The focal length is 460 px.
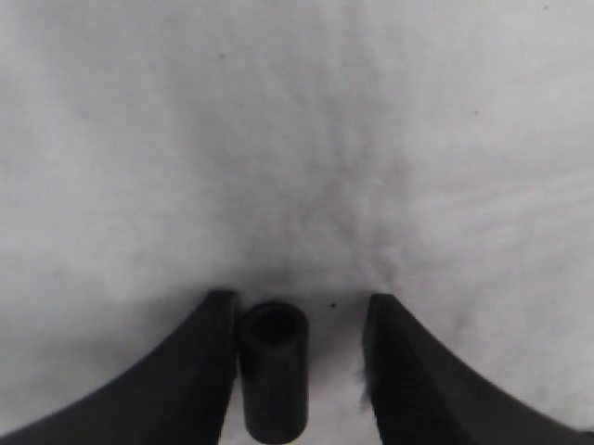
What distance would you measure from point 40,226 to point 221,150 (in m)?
0.043

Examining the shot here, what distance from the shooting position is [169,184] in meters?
0.103

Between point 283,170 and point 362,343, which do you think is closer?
point 283,170

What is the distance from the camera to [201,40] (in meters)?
0.091

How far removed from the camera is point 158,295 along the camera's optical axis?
0.115 metres

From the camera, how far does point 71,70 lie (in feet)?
0.292

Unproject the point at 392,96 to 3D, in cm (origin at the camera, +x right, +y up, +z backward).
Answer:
(2.1, 2.4, -10.2)

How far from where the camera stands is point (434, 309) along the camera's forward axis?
13.3cm

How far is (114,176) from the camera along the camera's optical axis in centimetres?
10.0

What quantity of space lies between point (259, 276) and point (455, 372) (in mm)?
54

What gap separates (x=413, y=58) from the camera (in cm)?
9.9

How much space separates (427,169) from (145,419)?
0.266ft

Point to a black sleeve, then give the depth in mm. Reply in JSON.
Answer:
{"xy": [275, 370], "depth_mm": 109}

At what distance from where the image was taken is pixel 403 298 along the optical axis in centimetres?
12.9

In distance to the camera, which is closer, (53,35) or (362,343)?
(53,35)

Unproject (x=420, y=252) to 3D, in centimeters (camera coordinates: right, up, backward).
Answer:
(3.3, -1.3, -12.3)

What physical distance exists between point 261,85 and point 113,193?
0.040m

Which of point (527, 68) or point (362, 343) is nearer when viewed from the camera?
point (527, 68)
